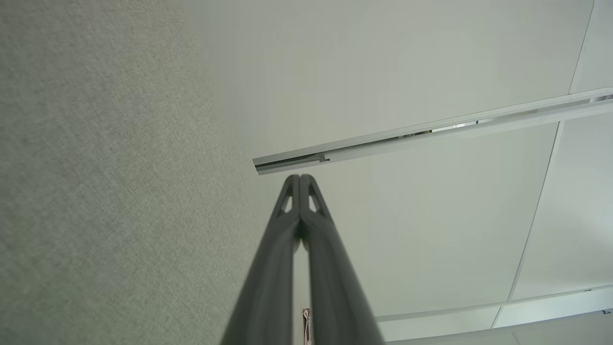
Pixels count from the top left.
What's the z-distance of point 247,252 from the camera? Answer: 32.7 centimetres
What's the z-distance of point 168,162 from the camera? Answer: 21.3 centimetres
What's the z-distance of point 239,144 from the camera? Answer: 38.4 centimetres
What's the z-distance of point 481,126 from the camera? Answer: 70.1 centimetres
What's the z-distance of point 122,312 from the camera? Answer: 14.8 centimetres
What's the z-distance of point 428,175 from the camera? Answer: 81.0 centimetres
